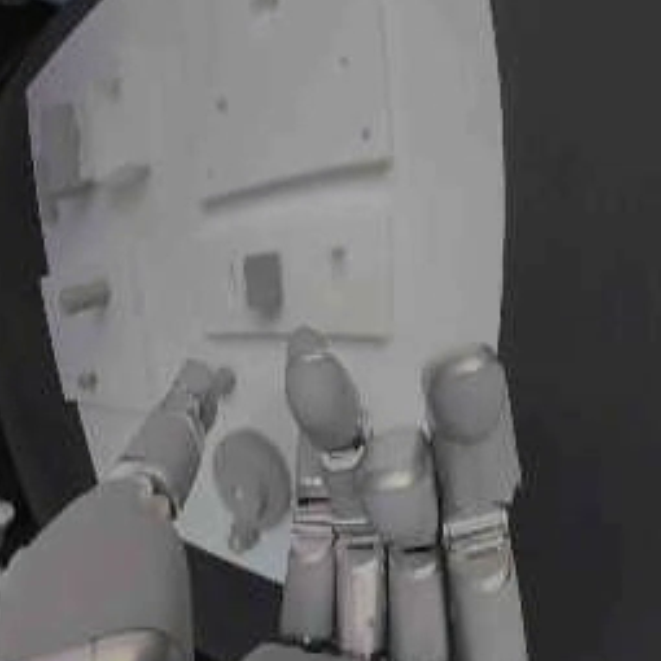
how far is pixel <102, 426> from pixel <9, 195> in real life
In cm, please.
27.3
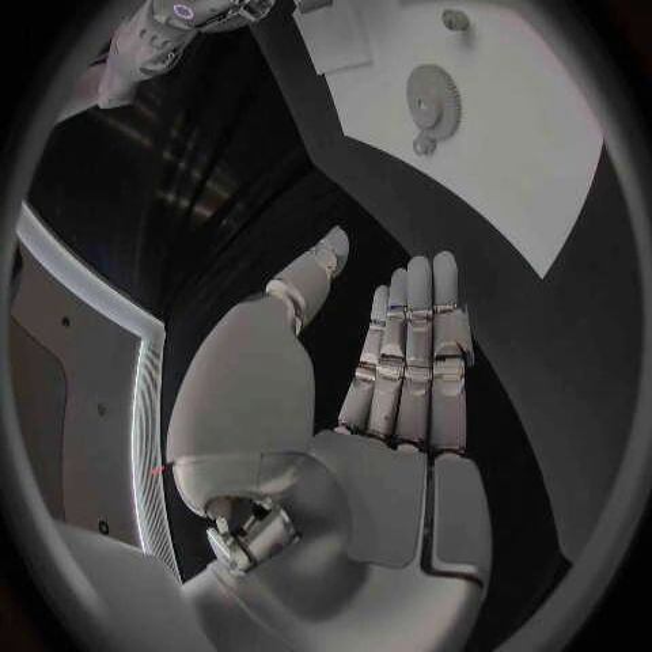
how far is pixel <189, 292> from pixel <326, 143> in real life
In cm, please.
188.1
